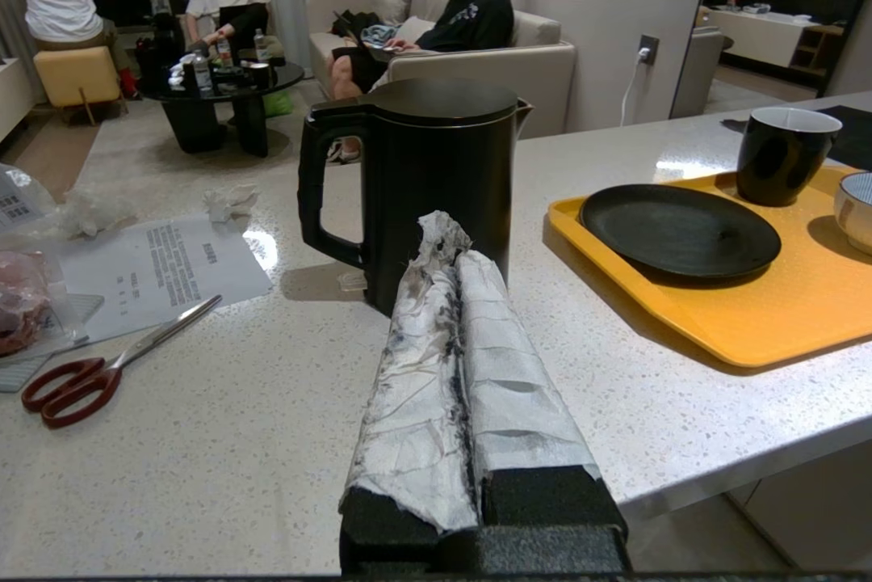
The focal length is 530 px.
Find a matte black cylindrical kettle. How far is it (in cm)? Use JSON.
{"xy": [438, 126], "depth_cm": 37.6}
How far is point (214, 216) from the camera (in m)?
0.64
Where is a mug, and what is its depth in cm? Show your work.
Position in the image: (790, 138)
Edge pixels: (774, 205), (798, 109)
Apparent span = sqrt((798 - 774)^2 + (205 - 109)^2) = 99 px
Physical span: about 11.8 cm
Distance from the camera = focal length * physical span / apparent span = 530 * 11.8 / 99 = 63.2 cm
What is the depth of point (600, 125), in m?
2.12
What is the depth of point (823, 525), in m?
0.95
